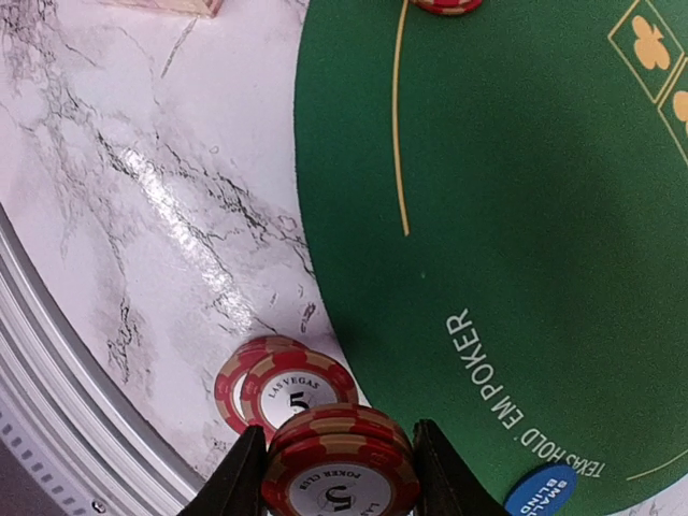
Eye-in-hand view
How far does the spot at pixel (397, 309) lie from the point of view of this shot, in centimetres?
Its depth is about 14.2 centimetres.
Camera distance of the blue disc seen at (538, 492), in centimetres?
The camera is 15.7 centimetres from the blue disc seen at (538, 492).
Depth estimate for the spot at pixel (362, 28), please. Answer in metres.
The depth is 0.125 metres.
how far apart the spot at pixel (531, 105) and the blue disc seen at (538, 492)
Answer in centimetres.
About 19.9 centimetres, straight-line.
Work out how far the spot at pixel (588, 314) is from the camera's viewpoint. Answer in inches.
Around 5.7 inches.
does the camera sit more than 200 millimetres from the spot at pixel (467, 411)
nope
